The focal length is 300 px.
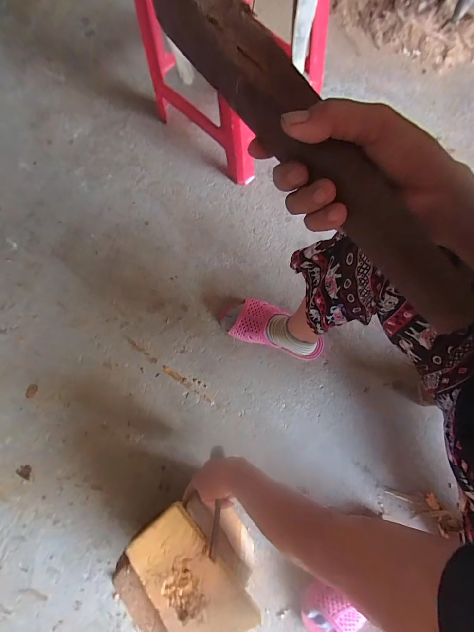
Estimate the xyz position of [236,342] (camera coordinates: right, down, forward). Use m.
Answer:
(0.008, 0.066, 0.730)

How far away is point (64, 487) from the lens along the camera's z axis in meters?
0.686

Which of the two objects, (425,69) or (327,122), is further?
(425,69)

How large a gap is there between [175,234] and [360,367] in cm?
59.1

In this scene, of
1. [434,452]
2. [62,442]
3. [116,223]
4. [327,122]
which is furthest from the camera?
[116,223]

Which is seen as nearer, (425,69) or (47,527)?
(47,527)

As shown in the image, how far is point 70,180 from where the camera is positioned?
0.887 meters

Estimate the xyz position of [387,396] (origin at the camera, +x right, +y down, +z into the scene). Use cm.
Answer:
(36.8, 19.3, 67.2)

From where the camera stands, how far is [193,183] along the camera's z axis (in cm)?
85.9

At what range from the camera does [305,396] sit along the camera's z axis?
68.9 centimetres

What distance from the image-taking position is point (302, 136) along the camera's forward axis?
17.7 centimetres

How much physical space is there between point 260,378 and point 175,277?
13.29 inches

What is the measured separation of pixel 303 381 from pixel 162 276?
445mm

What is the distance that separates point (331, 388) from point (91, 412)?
563 millimetres

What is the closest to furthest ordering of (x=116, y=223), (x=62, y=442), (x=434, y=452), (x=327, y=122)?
(x=327, y=122)
(x=434, y=452)
(x=62, y=442)
(x=116, y=223)

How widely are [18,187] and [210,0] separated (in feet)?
3.003

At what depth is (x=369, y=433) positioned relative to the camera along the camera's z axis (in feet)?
2.166

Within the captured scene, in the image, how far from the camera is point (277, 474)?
2.121ft

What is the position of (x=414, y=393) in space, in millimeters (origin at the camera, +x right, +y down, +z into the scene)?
(430, 186, 661)

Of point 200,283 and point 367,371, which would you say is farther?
point 200,283

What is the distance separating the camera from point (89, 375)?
0.740m

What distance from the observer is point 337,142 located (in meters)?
0.183

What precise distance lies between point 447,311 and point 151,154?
2.988ft
